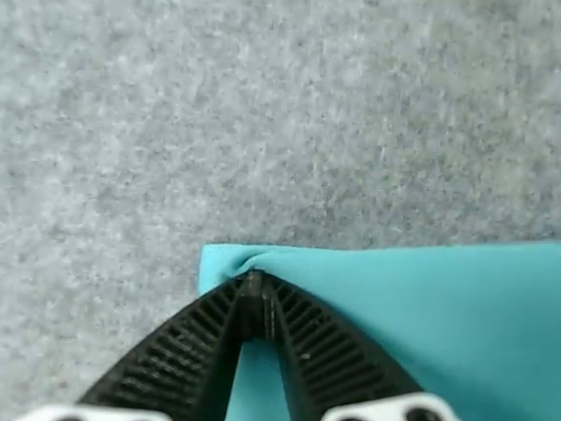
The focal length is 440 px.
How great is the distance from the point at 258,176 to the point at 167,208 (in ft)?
0.083

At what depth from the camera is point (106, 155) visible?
0.383 ft

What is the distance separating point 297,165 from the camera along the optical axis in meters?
0.116

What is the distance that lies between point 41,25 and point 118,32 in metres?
0.020

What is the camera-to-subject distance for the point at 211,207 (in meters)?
0.118

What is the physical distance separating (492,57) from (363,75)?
0.033 m

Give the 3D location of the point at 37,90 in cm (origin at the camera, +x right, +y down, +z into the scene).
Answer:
(-6.3, -3.1, 11.5)

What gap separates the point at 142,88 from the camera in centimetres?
11.5

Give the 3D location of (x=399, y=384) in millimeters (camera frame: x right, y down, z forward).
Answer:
(23, 34, 87)

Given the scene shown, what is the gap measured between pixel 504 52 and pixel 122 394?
118 millimetres

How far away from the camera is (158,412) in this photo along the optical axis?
3.15 inches

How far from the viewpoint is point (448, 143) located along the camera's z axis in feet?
0.379

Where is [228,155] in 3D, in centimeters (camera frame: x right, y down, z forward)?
(-1.4, -1.4, 11.6)

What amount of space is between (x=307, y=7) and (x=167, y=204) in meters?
0.062

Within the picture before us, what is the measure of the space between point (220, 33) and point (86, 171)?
0.050 meters

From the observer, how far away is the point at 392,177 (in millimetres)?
116

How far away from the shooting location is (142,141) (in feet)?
0.381

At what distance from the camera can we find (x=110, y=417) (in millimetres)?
76
